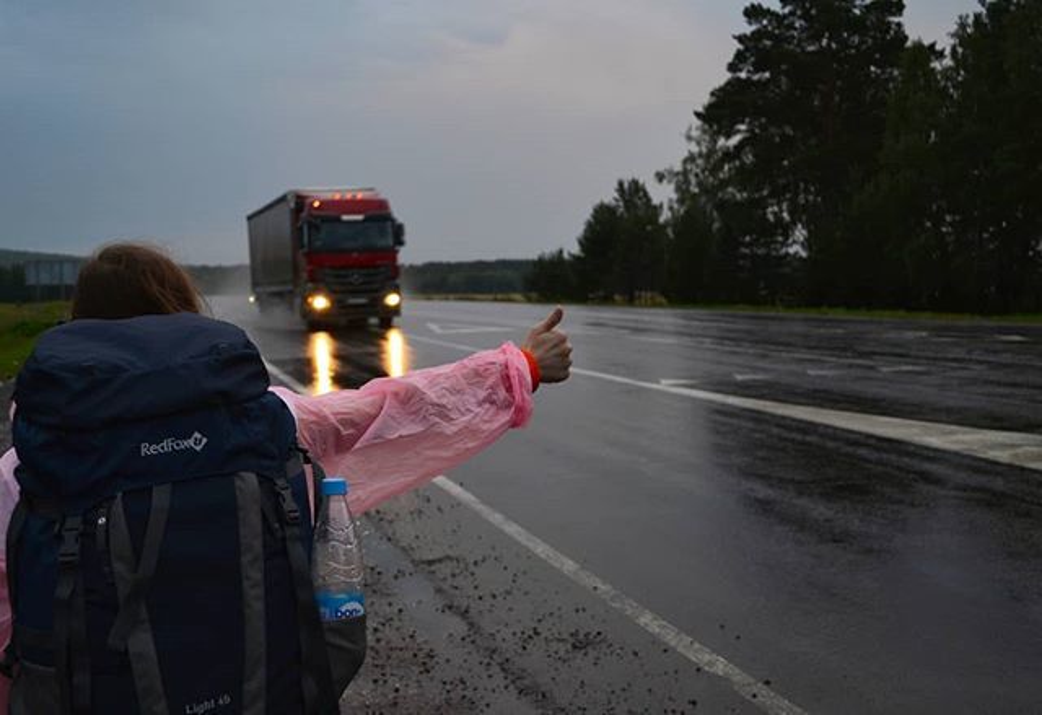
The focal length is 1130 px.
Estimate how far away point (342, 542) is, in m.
2.01
